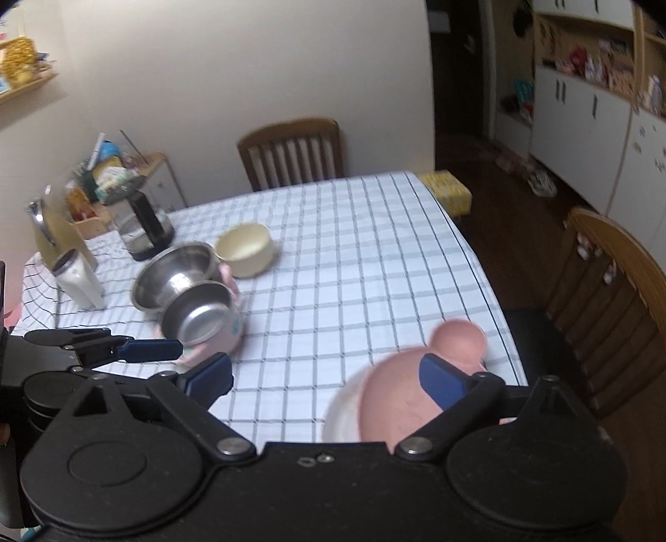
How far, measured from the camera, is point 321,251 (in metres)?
0.592

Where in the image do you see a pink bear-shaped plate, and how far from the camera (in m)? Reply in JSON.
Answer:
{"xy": [395, 400], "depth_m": 0.338}

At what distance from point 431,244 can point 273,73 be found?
1.053 meters

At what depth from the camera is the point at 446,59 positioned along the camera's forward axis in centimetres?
217.6

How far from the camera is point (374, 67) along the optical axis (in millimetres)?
1077

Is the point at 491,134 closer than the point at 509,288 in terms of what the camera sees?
No

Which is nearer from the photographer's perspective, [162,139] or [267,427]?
[267,427]

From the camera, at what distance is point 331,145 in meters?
1.280

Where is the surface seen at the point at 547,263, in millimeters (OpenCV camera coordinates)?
(1238, -114, 1431)

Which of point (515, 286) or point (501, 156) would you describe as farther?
point (501, 156)

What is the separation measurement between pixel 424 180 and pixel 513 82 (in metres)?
2.036

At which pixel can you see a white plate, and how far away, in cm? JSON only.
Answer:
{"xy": [339, 417], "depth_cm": 33.2}

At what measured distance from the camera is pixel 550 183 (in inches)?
73.46

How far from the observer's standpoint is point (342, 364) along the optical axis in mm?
413

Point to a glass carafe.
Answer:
(143, 229)

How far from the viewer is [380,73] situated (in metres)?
1.098

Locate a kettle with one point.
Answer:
(50, 234)

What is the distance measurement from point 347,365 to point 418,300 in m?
0.154

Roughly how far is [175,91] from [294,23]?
23.63 inches

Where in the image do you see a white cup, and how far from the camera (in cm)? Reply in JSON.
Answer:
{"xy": [79, 279], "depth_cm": 51.4}

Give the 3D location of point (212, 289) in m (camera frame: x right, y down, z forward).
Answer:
(-0.183, 0.009, 0.469)

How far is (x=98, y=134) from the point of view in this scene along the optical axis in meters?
1.118
